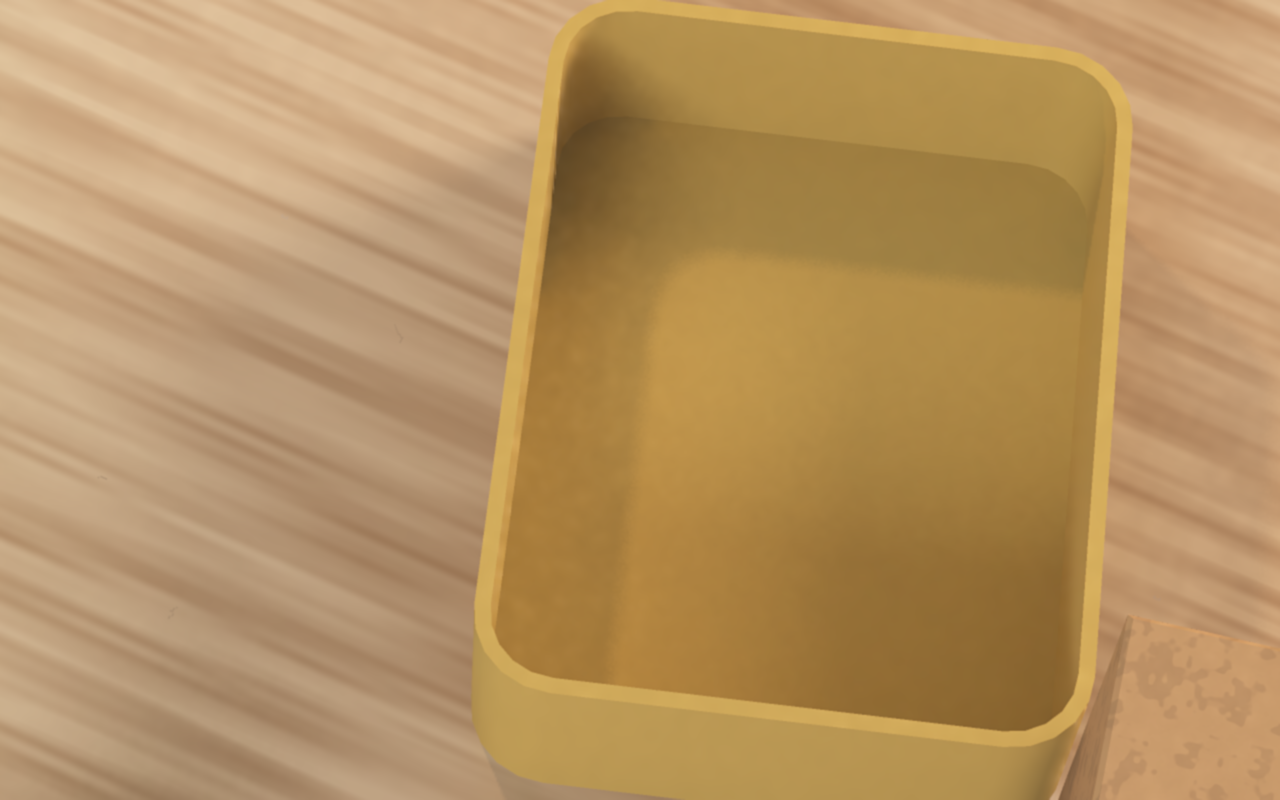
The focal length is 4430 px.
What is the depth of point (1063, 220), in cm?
70.8
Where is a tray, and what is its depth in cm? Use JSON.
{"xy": [804, 412], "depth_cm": 69.1}
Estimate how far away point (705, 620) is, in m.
0.675
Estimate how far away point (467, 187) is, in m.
0.709
